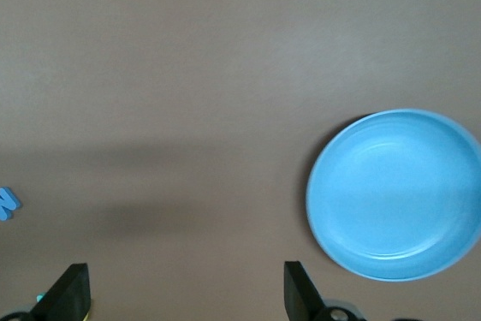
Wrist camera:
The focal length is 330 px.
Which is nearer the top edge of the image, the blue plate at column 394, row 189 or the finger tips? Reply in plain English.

The blue plate at column 394, row 189 is closer to the top edge than the finger tips.

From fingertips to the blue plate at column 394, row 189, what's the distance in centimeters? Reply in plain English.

31.4 cm in a straight line.

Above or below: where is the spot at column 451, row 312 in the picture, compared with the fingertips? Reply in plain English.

The spot at column 451, row 312 appears below the fingertips in the picture.

